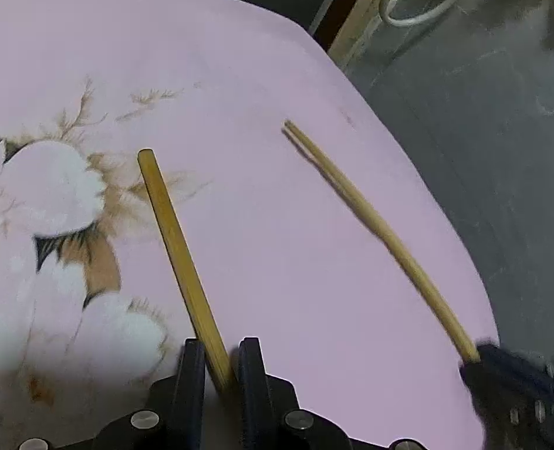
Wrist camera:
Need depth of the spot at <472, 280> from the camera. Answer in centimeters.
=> 21.6
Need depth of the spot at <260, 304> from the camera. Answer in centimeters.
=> 13.9
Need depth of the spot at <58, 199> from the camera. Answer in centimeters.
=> 12.2
